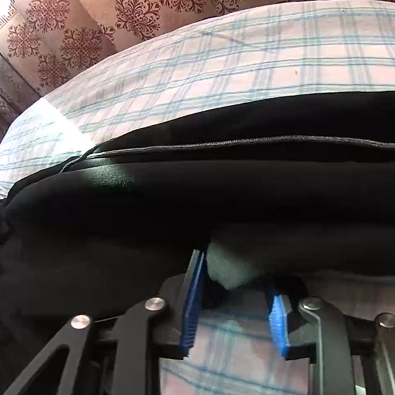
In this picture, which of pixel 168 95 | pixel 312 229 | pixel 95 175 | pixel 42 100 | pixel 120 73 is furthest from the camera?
pixel 42 100

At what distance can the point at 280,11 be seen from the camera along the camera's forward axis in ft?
0.564

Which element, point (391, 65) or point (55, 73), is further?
point (55, 73)

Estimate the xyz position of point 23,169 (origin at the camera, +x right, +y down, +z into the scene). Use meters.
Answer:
(-0.257, -0.038, 0.303)

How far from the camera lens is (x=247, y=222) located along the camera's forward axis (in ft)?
0.334

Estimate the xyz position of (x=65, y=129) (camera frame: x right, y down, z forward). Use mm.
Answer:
(-169, -83, 276)

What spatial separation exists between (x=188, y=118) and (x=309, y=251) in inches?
3.93

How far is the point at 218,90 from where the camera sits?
0.165m

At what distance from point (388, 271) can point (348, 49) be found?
0.144 m

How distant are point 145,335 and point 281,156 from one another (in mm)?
94

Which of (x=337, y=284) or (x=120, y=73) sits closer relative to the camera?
(x=337, y=284)

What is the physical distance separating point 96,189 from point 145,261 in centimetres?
4.7

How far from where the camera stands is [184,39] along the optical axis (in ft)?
0.730

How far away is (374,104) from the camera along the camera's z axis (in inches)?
3.48

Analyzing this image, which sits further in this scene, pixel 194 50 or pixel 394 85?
pixel 194 50

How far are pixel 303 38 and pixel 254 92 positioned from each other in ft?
0.222

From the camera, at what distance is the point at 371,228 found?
7.5 centimetres

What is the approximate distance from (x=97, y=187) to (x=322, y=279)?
4.81 inches

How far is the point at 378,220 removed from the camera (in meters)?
0.074

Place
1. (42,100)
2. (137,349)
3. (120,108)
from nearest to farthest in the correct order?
(137,349) < (120,108) < (42,100)

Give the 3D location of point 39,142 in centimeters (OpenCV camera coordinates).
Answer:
(-23.0, -7.5, 30.4)

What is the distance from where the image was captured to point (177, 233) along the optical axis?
12.3 centimetres

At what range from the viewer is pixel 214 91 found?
0.167 m
